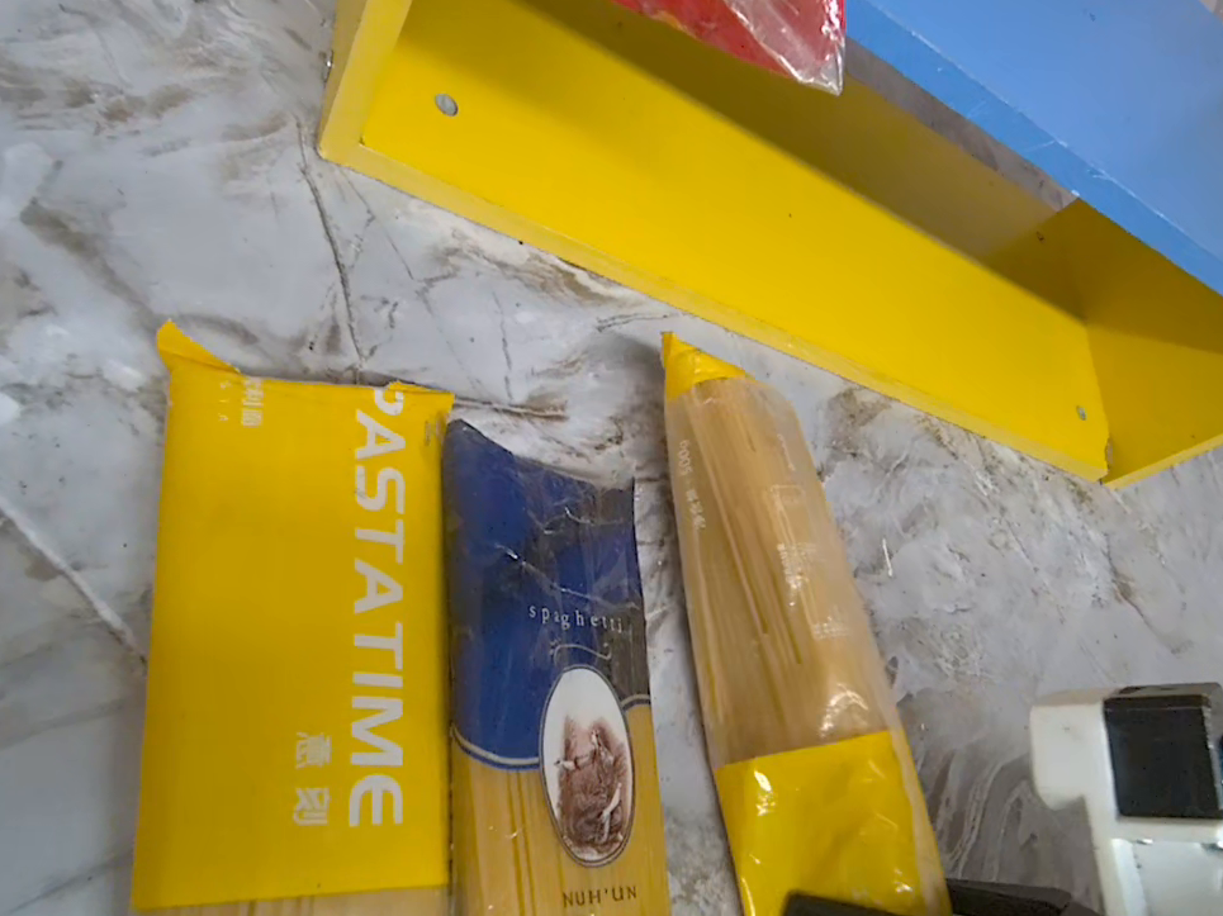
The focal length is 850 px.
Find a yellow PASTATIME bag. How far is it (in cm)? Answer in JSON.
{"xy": [821, 803], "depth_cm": 29.5}
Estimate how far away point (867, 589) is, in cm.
39.8
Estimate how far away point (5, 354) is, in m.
0.238
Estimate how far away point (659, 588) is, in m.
0.335
